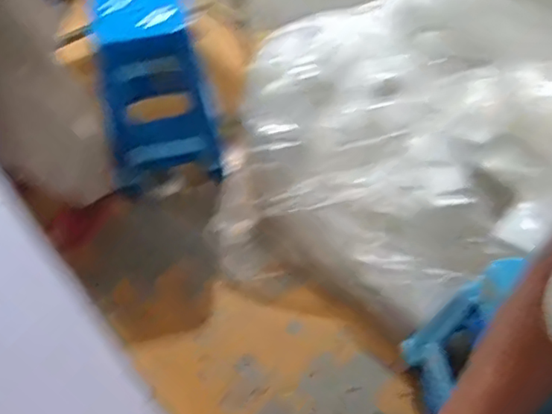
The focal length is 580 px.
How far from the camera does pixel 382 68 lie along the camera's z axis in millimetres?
1900

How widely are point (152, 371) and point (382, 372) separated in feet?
2.135

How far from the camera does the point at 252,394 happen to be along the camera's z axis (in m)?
1.626

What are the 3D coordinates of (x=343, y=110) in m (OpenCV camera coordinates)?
(0.206, -0.297, 1.801)

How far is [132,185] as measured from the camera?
6.410 feet

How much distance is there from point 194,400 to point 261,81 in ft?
3.512

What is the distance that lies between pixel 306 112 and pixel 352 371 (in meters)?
0.790

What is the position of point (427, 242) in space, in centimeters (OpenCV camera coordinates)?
(42.2, 9.9, 162.4)

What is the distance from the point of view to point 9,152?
1717 mm

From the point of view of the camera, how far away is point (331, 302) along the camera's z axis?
1747 millimetres

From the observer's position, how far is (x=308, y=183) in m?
1.752

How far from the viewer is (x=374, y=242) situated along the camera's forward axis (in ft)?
5.442

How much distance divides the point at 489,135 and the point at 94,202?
4.059 ft

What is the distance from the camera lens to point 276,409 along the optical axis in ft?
5.259

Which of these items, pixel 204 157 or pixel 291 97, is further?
pixel 204 157

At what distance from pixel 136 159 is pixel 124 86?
10.28 inches

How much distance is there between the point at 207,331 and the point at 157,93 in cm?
75.5

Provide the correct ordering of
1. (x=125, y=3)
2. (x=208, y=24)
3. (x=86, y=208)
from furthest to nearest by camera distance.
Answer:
(x=208, y=24) > (x=86, y=208) > (x=125, y=3)

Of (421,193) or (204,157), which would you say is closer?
(421,193)

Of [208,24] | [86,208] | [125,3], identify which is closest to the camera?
[125,3]

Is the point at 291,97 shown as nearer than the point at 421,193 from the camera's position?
No

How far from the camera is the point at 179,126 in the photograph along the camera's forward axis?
1911 millimetres

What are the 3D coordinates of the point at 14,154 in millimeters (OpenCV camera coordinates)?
(-787, -158, 1727)
